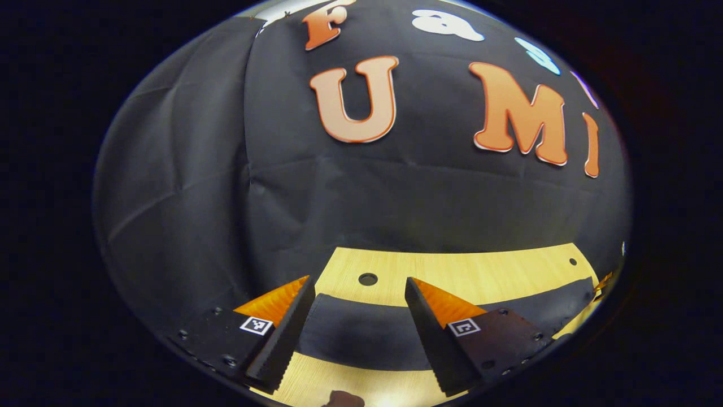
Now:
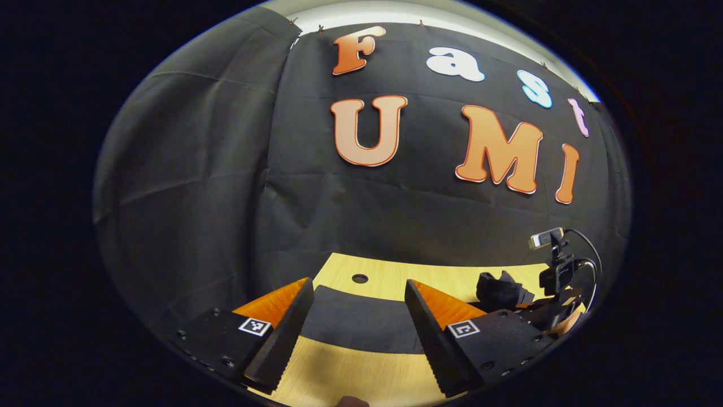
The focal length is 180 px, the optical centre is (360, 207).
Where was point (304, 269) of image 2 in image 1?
[309, 268]
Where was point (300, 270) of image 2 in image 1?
[305, 269]
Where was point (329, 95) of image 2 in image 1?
[304, 71]
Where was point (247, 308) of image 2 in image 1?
on the gripper
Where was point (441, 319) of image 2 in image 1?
on the gripper
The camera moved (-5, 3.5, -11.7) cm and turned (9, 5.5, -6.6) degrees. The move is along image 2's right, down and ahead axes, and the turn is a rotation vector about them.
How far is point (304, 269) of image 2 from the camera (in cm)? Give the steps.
In image 1: (309, 268)
Lens distortion: too large to triangulate
Depth ≈ 73.2 cm
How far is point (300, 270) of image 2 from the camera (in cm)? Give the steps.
In image 1: (305, 269)
Lens distortion: too large to triangulate
Depth ≈ 72.9 cm
